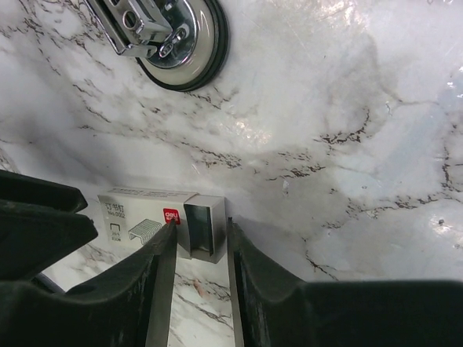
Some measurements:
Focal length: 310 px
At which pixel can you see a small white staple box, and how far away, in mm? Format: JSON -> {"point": [141, 224], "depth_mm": 159}
